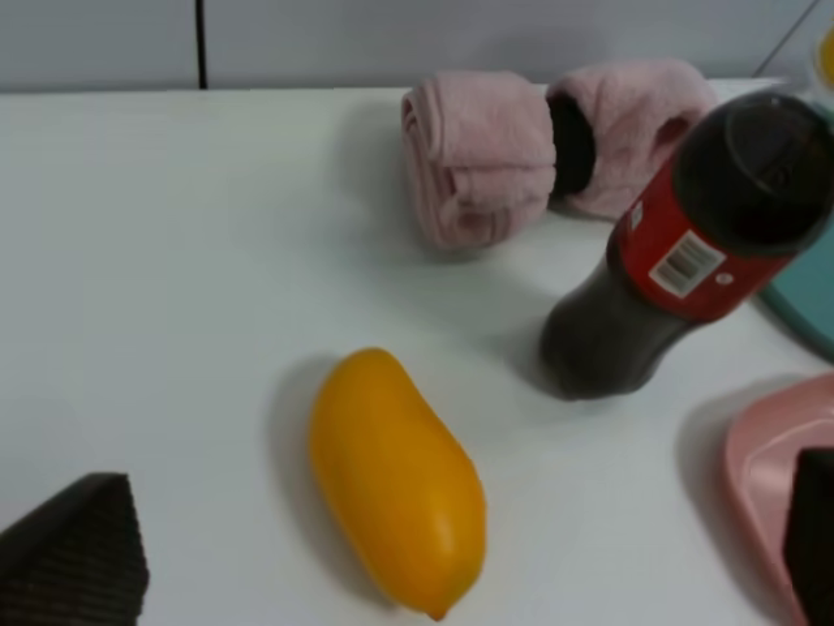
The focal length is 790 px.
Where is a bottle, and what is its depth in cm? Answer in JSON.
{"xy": [739, 201], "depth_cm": 27.1}
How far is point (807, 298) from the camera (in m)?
0.483
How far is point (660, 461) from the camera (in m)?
0.423
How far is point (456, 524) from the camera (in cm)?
33.1
